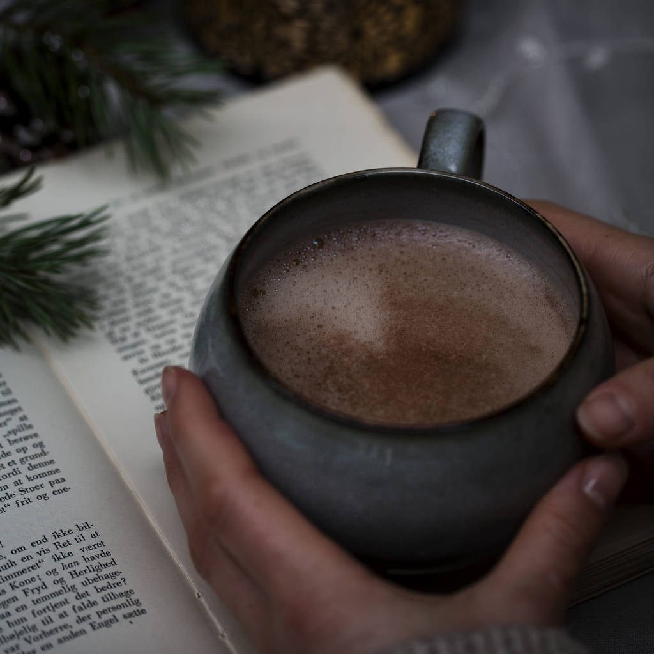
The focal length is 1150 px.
the mug rim measured width: 9.1 centimeters
the dark ceramic mug at (409, 463) depth: 27.4 centimeters
the dark ceramic mug at (409, 463) width estimate: 11.3 centimeters
